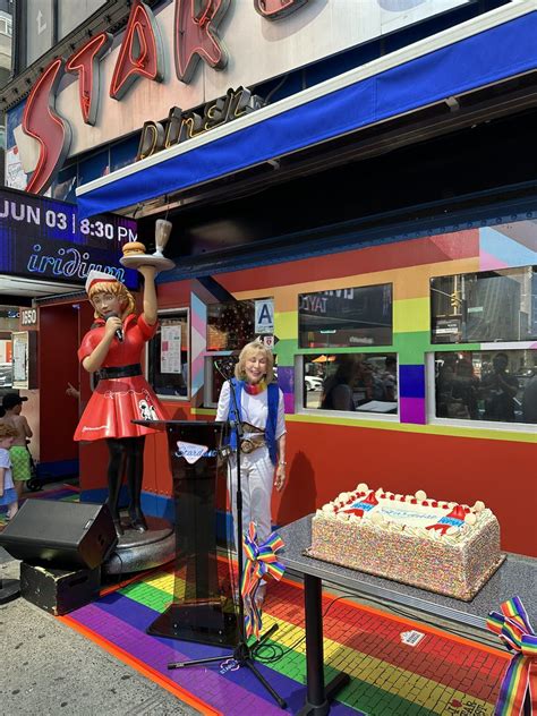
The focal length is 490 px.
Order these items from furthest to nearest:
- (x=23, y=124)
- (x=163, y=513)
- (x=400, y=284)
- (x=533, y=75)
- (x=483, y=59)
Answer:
1. (x=23, y=124)
2. (x=163, y=513)
3. (x=400, y=284)
4. (x=533, y=75)
5. (x=483, y=59)

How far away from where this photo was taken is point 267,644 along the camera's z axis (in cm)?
301

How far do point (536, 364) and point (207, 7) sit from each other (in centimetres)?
448

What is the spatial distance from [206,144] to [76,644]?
3293mm

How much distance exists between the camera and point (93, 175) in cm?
649

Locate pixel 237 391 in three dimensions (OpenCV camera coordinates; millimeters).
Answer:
(-217, 233, 3418)

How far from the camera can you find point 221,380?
195 inches

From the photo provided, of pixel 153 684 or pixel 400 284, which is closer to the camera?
pixel 153 684

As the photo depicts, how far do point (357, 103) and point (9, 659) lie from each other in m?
3.74

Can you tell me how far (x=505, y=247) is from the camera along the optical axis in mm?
3145

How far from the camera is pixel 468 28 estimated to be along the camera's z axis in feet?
7.55

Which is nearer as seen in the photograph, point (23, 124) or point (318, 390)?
point (318, 390)

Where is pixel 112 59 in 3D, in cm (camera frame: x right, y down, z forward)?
(-191, -365, 600)

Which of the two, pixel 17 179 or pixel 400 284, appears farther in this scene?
pixel 17 179

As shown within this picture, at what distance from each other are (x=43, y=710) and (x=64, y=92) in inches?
279

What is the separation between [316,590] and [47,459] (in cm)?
577

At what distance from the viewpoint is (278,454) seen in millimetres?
3498

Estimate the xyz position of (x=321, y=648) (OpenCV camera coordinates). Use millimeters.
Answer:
(250, 1378, 2324)

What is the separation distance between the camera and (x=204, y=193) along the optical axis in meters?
4.44

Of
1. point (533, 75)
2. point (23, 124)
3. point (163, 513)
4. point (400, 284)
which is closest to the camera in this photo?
point (533, 75)

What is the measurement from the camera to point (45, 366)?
697cm

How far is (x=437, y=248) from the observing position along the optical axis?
342 centimetres

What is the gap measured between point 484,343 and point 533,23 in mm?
1790
